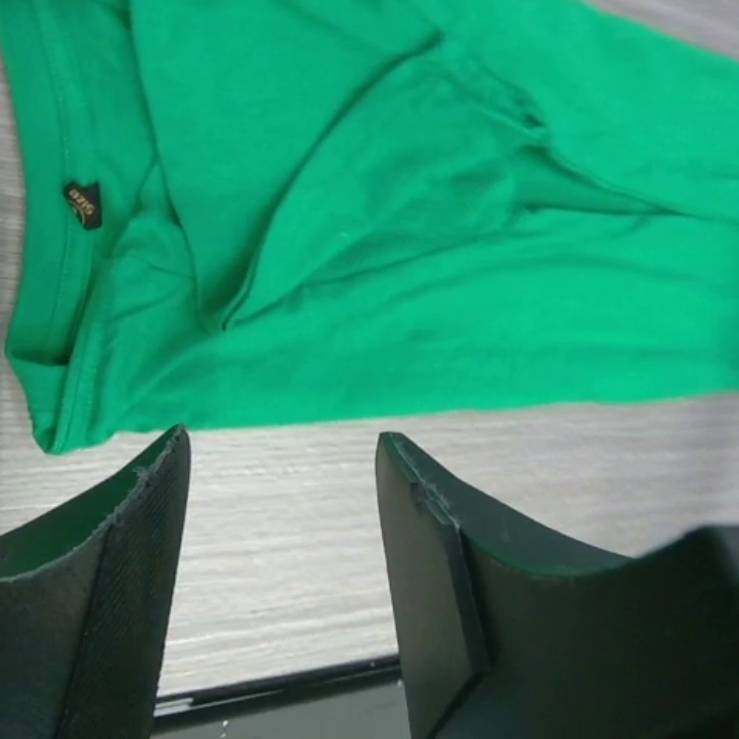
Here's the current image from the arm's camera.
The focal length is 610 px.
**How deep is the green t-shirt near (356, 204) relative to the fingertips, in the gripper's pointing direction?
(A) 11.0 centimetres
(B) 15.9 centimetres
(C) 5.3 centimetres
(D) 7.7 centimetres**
B

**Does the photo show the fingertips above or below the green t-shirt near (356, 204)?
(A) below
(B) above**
A

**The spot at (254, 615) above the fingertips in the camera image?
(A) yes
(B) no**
B

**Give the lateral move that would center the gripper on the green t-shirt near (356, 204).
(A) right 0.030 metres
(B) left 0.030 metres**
A

